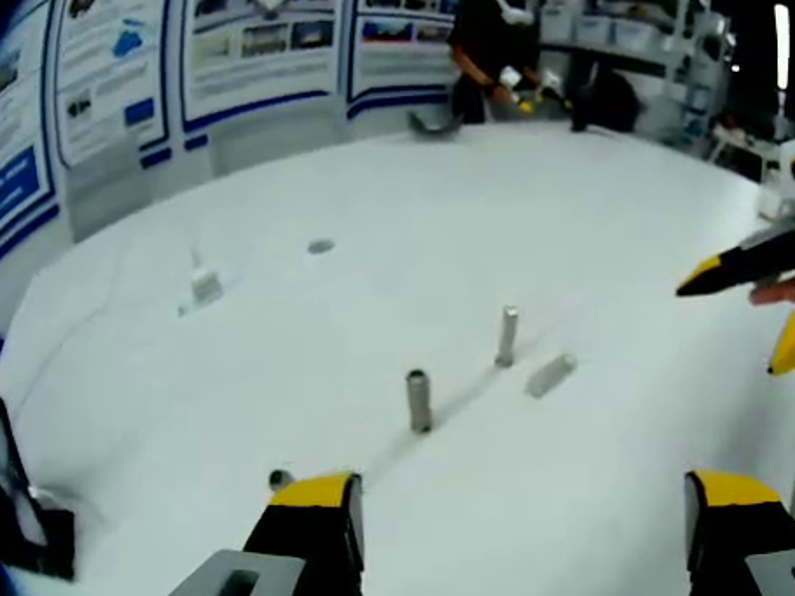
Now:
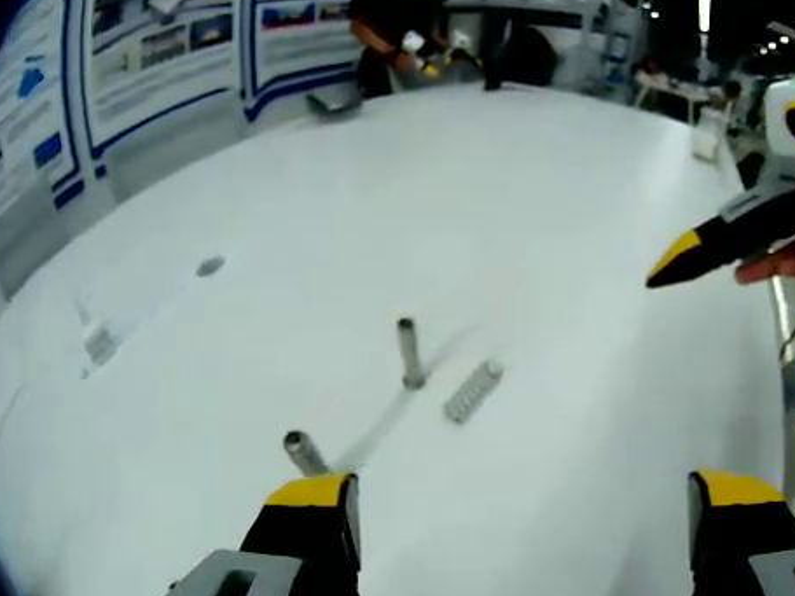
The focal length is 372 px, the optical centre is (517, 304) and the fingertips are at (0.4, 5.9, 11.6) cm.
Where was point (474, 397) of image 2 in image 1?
[551, 381]
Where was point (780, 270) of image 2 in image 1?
[785, 295]
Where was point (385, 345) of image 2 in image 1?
[481, 329]
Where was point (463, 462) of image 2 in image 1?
[538, 435]
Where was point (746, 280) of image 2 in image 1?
[758, 302]
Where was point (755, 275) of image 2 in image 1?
[766, 298]
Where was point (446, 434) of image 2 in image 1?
[526, 408]
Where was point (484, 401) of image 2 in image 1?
[559, 386]
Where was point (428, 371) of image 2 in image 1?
[517, 354]
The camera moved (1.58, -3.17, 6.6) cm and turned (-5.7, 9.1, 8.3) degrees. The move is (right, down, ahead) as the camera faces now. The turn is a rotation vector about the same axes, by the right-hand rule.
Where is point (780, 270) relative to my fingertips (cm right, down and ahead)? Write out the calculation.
Match in image 1: (785, 295)
Lens distortion: too large to triangulate
Depth by eye ≈ 20.4 cm
Right of the camera ≈ 17.6 cm
Down from the camera ≈ -2.3 cm
Offset = (right, down, depth) − fingertips = (17.6, -2.3, 20.4) − (0.4, 5.9, 11.6) = (17.2, -8.2, 8.8) cm
Between the fingers? no
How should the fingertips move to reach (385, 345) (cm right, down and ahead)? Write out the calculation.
Match in image 1: (481, 329)
Lens distortion: small
Corrected for the turn = (481, 329) rotated by (5.7, -9.1, -8.3) degrees = (422, 302)
Shift in y = 302 − 345 = -43 px
Pixels from centre = 302 − 304 = -2 px
Depth = (focal length × move down − pixels from centre × move ahead) / shift = (372 × (-3.17) − (-2) × 6.6) / (-43) = (-1179.24 − (-13.2)) / (-43) = -1166.04 / (-43) = 27.1 cm
Right of the camera ≈ -10.2 cm
Down from the camera ≈ 3.2 cm
Offset = (right, down, depth) − fingertips = (-10.2, 3.2, 27.1) − (0.4, 5.9, 11.6) = (-10.6, -2.7, 15.5) cm
Between the fingers? no
